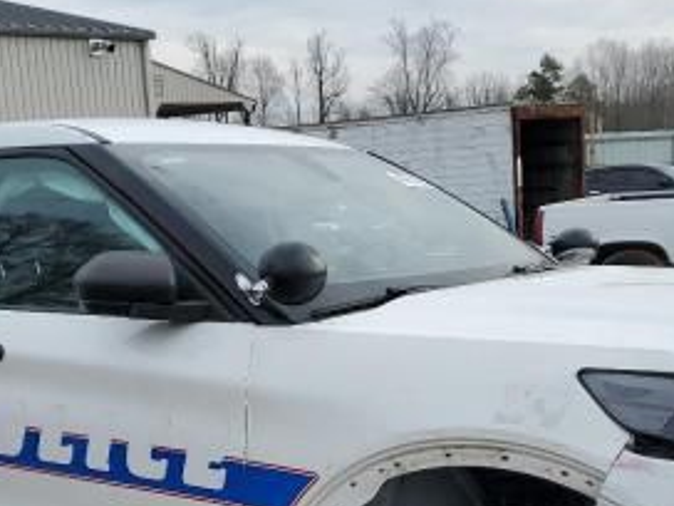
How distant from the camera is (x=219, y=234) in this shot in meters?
3.31

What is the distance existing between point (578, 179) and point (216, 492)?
16689mm

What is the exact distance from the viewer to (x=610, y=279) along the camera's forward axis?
3.58 metres

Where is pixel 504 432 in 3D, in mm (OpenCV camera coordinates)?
(365, 393, 2669)

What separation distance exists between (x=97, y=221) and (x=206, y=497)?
89 centimetres

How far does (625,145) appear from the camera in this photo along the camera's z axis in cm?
4346

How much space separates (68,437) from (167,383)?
1.26 feet

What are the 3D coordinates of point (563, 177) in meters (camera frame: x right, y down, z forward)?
(3.53, -1.16, 19.45)

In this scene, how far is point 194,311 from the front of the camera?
3.16m

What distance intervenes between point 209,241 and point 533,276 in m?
1.03

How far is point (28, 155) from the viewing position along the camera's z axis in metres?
3.70

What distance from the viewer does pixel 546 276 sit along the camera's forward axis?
3707 millimetres

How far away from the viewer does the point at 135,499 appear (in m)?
3.21

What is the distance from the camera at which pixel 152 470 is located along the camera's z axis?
3172mm

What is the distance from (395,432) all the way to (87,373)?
953mm

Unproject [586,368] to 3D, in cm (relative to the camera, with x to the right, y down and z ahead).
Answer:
(53, 25, 263)

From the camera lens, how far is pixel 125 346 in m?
3.25

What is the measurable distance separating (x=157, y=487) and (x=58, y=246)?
0.82 meters
